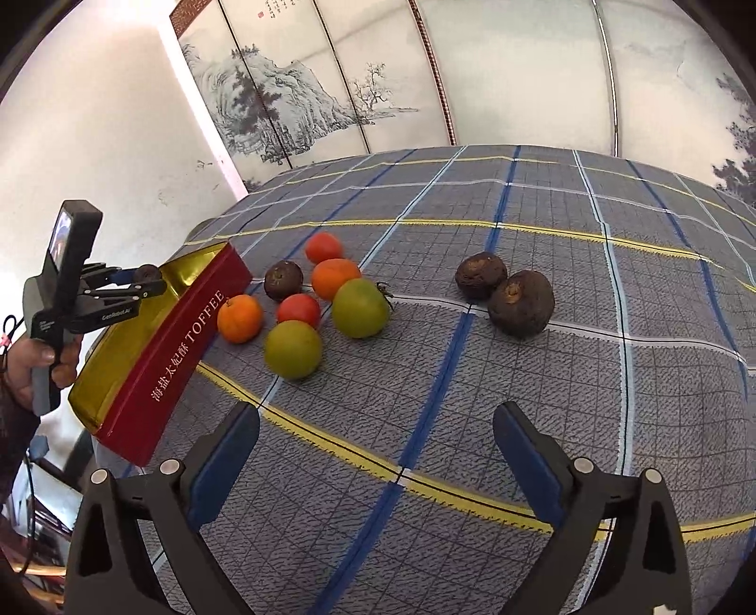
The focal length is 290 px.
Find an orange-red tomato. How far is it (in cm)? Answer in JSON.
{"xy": [300, 306], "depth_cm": 19.4}
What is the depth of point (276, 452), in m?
0.145
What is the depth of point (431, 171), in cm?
38.7
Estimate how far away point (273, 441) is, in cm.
15.1
